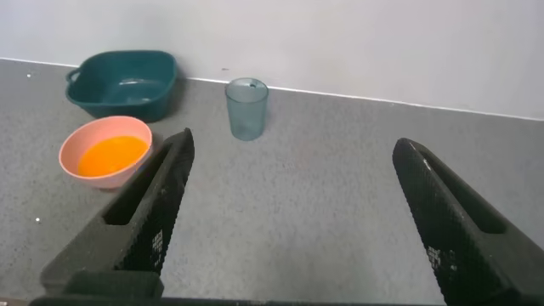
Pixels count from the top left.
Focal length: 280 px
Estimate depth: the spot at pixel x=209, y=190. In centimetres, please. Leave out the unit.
51.0
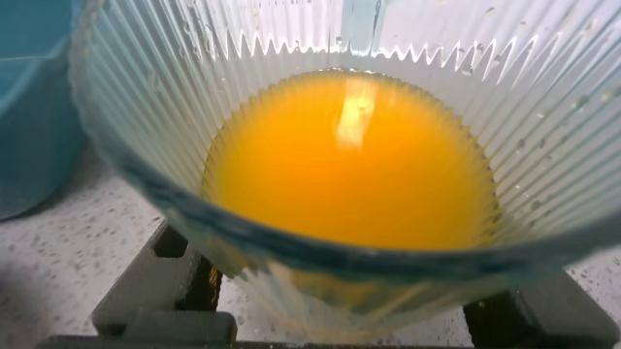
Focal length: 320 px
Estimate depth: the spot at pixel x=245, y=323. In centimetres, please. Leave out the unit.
16.0
